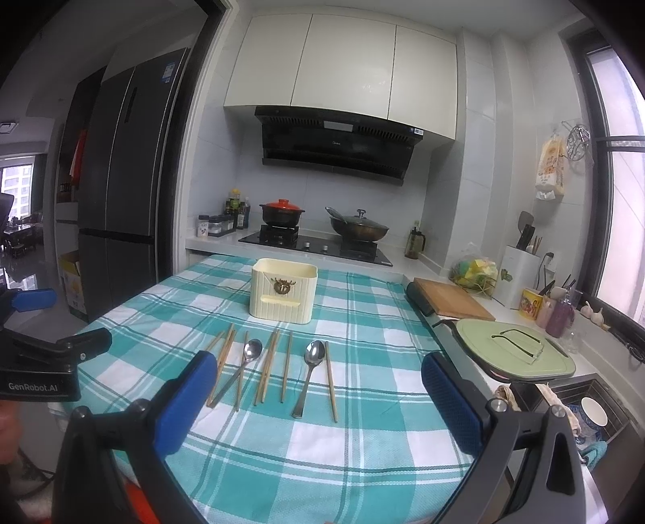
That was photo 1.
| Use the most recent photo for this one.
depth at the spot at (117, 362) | 0.33m. |
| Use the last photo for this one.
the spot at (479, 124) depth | 0.86m. |
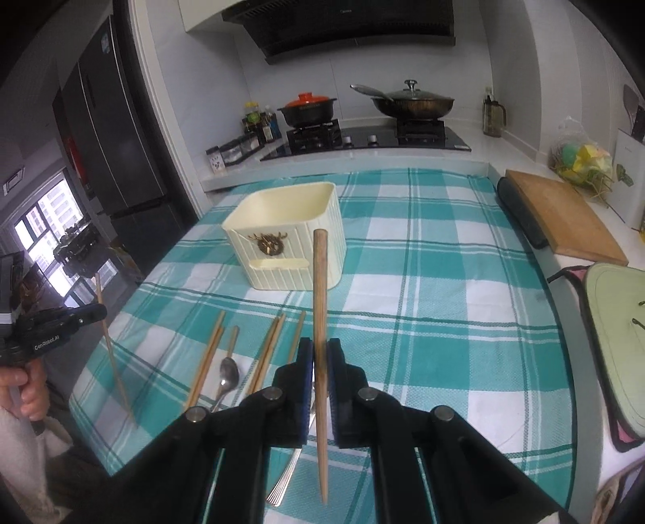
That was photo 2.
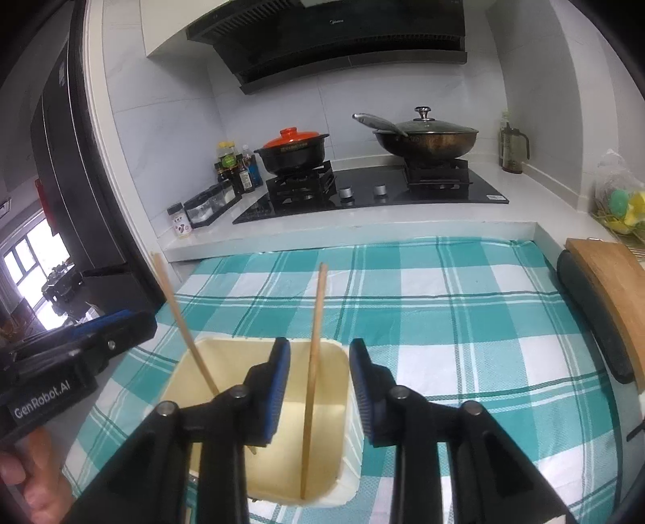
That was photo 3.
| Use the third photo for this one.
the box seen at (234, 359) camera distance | 0.22m. |
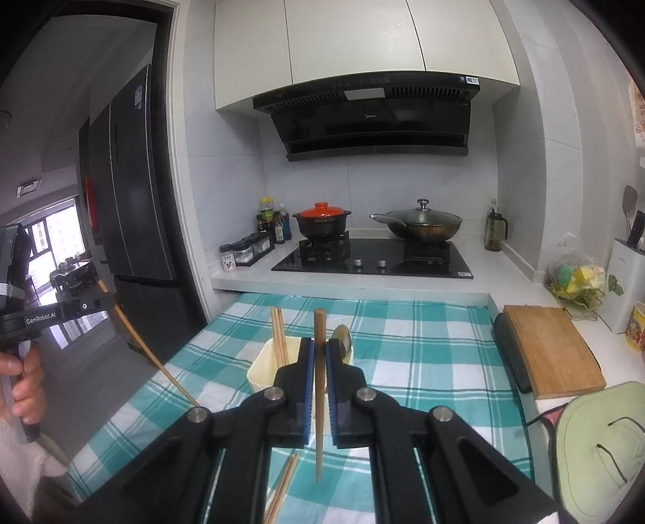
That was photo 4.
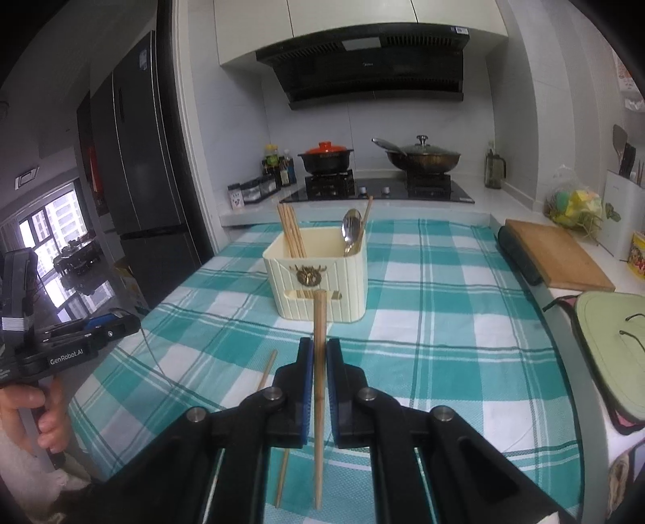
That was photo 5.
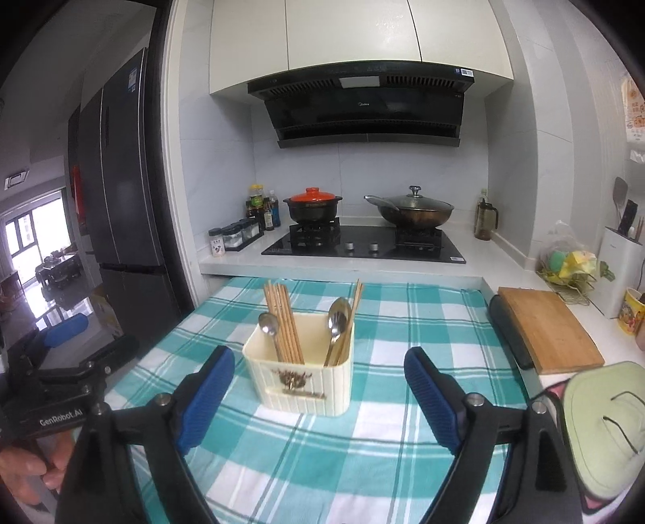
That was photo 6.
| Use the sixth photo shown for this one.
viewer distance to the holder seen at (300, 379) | 0.33m. |
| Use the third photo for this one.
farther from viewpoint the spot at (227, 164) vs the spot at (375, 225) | The spot at (227, 164). |
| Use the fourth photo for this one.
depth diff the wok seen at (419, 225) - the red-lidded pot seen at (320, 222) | -0.18m. |
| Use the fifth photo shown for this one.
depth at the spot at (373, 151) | 1.16m. |
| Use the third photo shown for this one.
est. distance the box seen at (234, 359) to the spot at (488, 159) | 1.12m. |
